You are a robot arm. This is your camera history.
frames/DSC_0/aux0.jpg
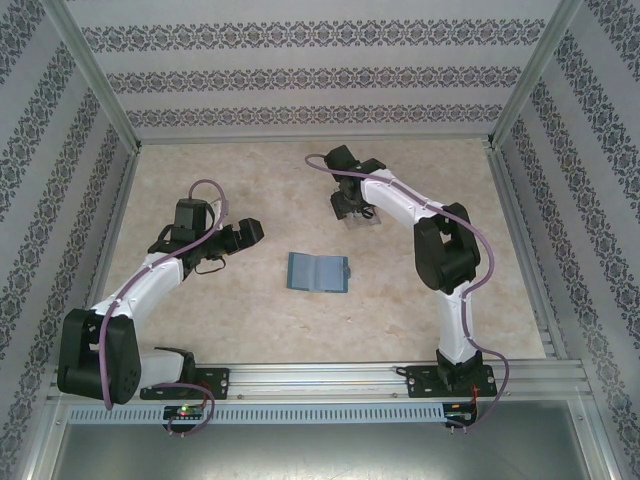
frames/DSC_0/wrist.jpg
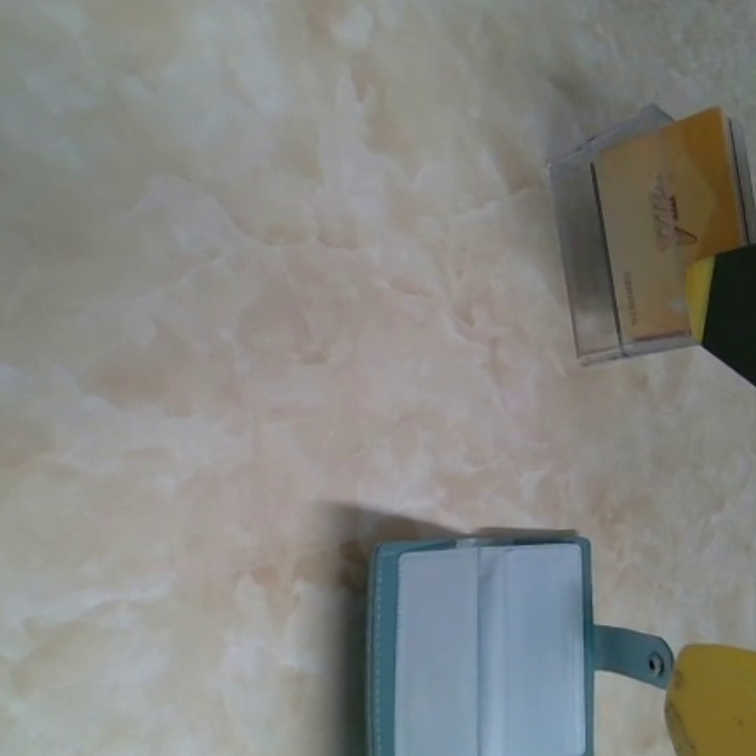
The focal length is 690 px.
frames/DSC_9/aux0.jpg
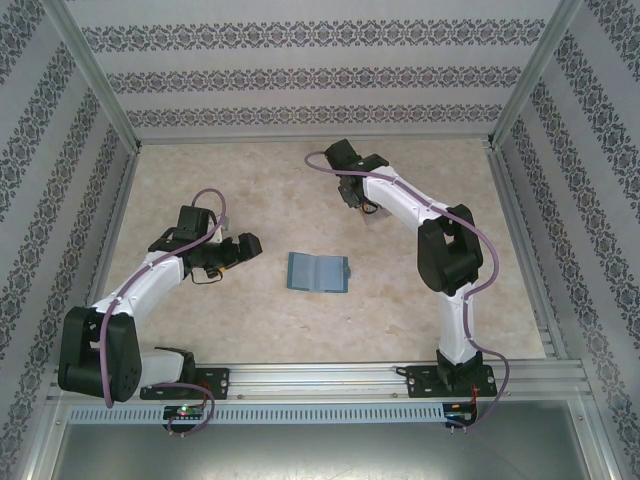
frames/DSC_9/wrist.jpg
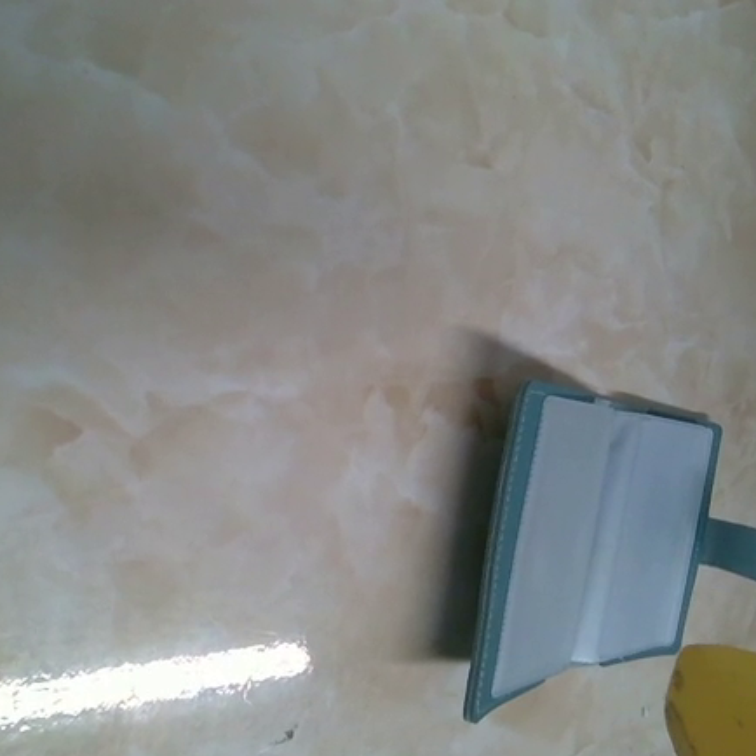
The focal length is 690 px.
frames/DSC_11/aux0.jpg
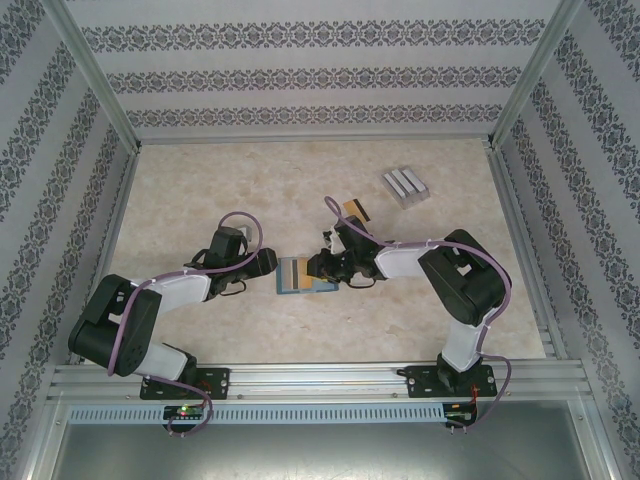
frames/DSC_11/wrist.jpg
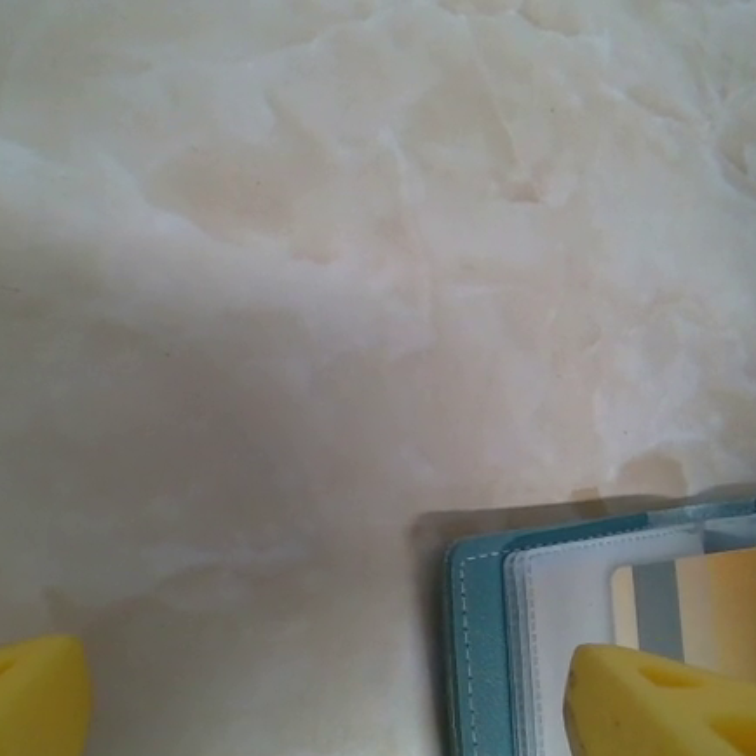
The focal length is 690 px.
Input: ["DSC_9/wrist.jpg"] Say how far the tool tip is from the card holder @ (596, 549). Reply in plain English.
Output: 7.3in, roughly.
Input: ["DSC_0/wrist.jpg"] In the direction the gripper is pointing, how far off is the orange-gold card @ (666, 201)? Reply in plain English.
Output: The orange-gold card @ (666, 201) is 9.6in ahead.
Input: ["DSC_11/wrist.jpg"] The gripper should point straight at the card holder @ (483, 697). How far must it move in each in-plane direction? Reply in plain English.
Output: It needs 1.1in to the right and 1.1in down.
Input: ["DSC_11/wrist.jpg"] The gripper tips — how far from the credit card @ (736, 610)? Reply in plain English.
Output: 4.3in in a straight line.
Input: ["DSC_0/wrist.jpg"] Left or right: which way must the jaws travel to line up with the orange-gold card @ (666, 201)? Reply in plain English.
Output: Confirmed: right.
